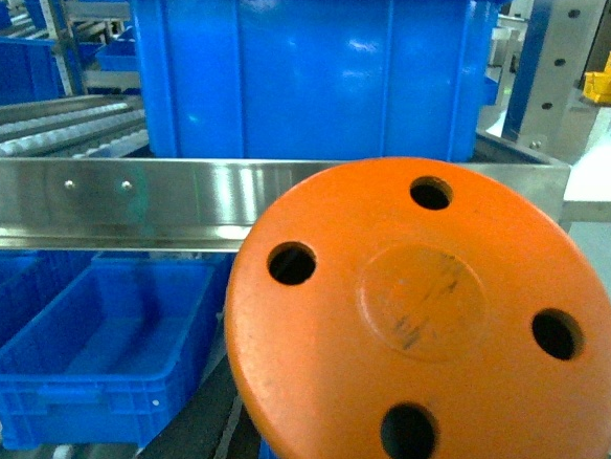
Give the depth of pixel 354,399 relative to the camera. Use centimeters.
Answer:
6.9 centimetres
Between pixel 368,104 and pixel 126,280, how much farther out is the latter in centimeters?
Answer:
69.2 centimetres
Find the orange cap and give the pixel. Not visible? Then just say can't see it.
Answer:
428,321
